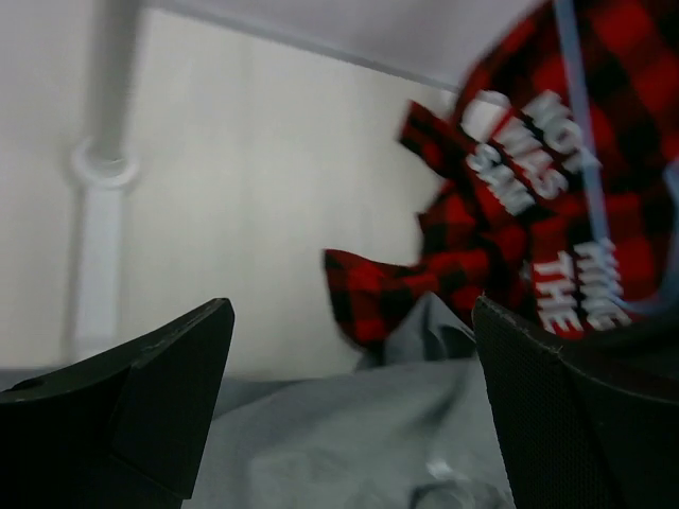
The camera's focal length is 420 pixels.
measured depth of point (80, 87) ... 43cm
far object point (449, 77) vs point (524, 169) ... point (449, 77)
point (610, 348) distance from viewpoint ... 21cm
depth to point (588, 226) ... 46cm
